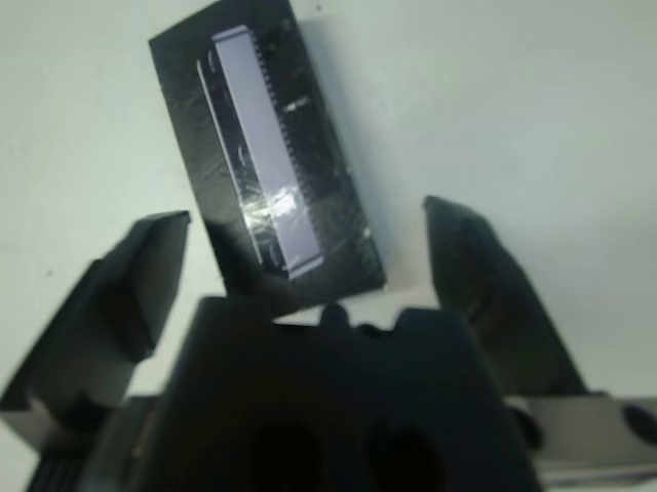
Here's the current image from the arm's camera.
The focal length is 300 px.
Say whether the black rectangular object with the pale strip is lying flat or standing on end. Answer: It is lying flat.
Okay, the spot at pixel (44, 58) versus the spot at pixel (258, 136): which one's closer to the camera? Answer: spot at pixel (258, 136)
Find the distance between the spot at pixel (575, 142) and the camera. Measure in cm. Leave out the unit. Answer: 10
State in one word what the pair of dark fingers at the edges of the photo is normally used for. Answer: Grasping
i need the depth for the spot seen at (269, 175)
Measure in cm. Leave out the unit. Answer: 10
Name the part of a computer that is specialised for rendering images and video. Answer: The graphics processor (GPU)
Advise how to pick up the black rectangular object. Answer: Hold it by its two long sides and squeeze gently so it isn't crushed.
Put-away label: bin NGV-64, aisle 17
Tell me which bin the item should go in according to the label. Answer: Bin NGV-64
